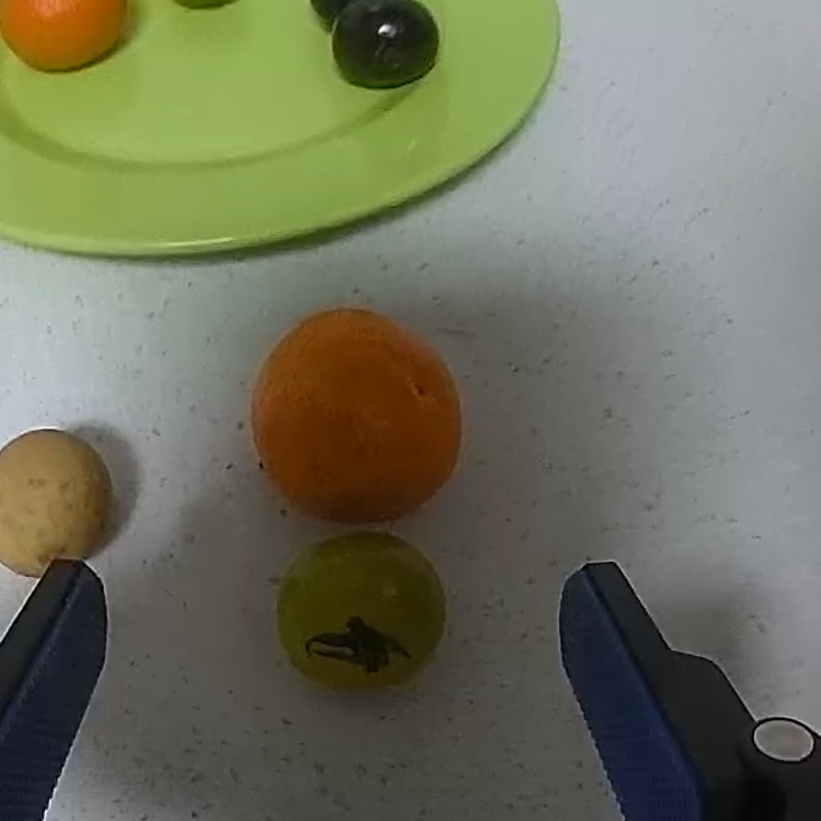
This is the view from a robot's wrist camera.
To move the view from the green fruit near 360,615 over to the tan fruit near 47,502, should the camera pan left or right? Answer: Left
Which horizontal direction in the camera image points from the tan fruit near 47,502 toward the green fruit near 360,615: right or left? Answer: Right
